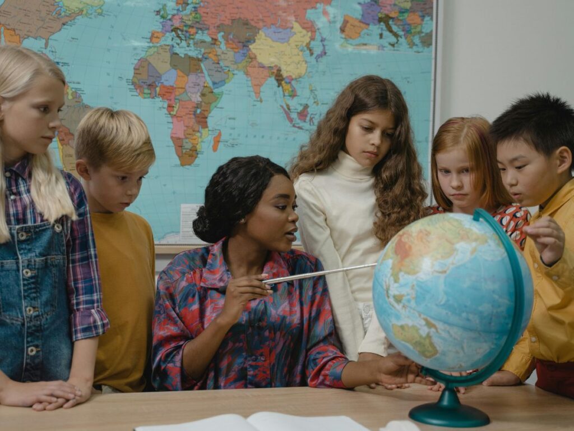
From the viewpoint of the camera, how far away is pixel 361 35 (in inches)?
121

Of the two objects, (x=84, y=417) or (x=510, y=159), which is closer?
(x=84, y=417)

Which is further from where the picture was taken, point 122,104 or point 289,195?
point 122,104

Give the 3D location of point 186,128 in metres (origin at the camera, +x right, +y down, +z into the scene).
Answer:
(-0.45, -0.39, 2.86)

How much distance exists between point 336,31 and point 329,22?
0.17 ft

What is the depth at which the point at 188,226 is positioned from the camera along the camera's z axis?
287cm

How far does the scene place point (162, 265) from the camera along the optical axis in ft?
9.37

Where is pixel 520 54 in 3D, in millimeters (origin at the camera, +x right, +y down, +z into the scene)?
(1180, -815, 3227)

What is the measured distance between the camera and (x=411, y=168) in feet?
7.00

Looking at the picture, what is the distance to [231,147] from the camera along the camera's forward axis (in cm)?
293

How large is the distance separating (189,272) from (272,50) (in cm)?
151

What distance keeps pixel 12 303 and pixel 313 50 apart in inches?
78.1

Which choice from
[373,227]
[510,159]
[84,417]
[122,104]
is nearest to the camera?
[84,417]

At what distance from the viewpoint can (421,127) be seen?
3141 mm

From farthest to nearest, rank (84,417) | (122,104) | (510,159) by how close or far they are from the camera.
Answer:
(122,104), (510,159), (84,417)

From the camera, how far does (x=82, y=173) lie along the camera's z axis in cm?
190

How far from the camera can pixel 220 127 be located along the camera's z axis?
114 inches

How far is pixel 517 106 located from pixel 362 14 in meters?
1.47

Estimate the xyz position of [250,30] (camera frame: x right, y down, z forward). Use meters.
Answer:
(-0.17, -0.84, 2.91)

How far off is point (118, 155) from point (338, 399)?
0.93 meters

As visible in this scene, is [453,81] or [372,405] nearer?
[372,405]

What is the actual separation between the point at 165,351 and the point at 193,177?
132cm

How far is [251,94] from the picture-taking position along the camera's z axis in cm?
294
